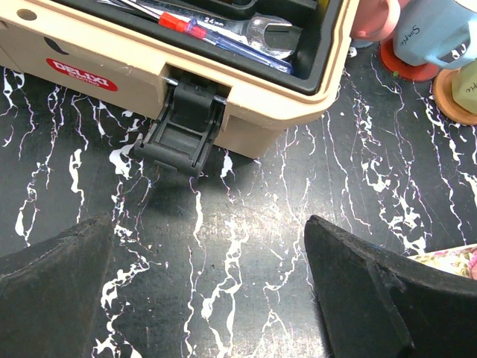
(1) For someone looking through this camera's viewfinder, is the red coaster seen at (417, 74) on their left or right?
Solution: right
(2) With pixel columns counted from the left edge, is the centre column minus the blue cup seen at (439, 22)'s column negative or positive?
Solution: negative
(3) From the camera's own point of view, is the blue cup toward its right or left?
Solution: right
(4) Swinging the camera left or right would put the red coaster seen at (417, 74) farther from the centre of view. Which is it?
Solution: left
